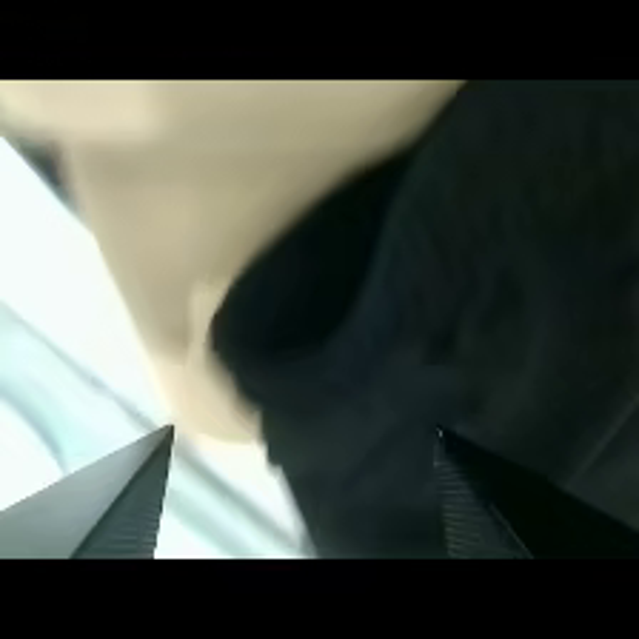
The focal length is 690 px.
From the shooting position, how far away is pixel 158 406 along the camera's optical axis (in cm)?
21.3

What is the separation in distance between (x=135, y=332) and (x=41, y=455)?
5.5 centimetres

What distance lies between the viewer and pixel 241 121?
0.470 ft

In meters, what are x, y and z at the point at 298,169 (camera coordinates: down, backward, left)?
(-0.037, -0.156, 0.000)

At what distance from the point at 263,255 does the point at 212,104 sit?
4.4 cm

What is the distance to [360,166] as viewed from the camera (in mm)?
160

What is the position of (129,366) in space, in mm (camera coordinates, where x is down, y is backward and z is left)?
(11, -205, 50)

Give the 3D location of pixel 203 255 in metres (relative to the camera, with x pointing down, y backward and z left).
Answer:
(-0.019, -0.169, 0.023)

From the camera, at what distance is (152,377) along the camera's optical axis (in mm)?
201

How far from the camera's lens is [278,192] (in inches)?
6.29

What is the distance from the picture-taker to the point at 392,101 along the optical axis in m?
0.149

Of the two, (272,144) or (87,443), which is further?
(87,443)

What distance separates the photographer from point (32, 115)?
5.34 inches

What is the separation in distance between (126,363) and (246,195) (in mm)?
73

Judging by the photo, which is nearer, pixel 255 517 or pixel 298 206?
pixel 298 206

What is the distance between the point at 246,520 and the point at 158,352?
0.092 metres

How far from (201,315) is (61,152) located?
0.056m

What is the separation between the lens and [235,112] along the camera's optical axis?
0.464 ft

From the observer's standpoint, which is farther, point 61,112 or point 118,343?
point 118,343

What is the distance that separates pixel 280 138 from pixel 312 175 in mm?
13

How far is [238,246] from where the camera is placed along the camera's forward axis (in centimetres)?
16.9
